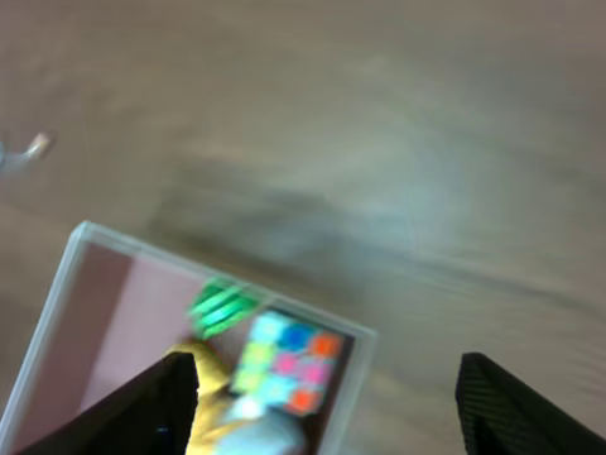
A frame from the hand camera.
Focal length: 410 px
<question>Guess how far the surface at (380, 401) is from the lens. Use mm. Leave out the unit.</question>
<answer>330</answer>
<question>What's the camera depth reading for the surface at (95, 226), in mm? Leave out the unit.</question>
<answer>350</answer>
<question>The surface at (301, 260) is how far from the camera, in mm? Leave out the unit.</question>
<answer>337</answer>
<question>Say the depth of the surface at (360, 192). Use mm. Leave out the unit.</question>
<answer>334</answer>
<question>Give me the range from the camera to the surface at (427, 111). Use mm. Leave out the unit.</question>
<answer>331</answer>
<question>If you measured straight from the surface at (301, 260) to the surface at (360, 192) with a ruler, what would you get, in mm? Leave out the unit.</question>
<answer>74</answer>
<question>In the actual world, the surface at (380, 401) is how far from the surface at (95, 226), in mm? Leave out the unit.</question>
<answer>277</answer>
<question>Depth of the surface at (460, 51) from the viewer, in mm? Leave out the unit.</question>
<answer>329</answer>
